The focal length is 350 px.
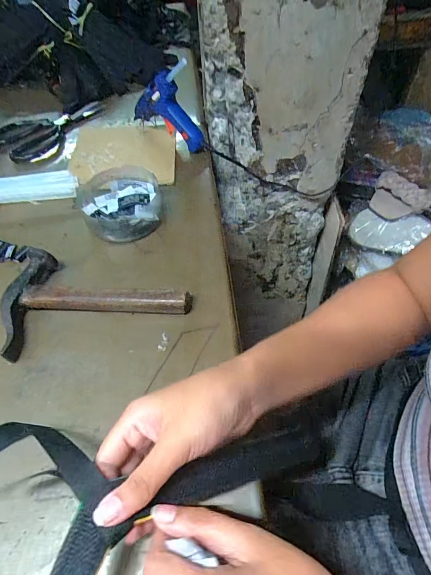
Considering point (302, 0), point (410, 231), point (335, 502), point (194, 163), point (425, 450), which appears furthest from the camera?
point (410, 231)

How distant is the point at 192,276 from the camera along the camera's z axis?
38.5 centimetres

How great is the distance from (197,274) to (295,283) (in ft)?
1.501

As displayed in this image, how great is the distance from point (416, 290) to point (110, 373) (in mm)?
279

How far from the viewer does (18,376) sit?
1.059 feet

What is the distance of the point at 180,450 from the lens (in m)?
0.207

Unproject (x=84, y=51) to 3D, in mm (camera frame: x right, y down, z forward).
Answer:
(-271, -487, 717)

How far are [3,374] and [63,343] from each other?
0.059 meters

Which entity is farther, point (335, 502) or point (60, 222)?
point (60, 222)

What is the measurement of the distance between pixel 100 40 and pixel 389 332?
2.507 ft

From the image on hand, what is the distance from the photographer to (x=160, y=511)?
0.686 ft

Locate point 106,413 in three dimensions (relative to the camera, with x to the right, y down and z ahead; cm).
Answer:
(-9.4, 10.8, 29.8)

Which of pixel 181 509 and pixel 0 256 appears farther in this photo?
pixel 0 256

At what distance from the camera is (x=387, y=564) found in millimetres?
310

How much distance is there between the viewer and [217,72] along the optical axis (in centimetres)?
46.6

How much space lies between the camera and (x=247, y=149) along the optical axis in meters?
0.526

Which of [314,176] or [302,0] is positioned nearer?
[302,0]

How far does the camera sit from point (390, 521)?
1.047 feet

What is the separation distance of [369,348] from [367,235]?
1.476 ft

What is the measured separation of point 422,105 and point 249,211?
2.179ft

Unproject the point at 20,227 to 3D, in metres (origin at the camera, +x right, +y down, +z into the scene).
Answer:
(-0.257, -0.078, 0.456)

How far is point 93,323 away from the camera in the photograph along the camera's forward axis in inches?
13.78

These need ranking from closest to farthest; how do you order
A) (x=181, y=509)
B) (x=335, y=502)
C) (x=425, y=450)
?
1. (x=181, y=509)
2. (x=425, y=450)
3. (x=335, y=502)
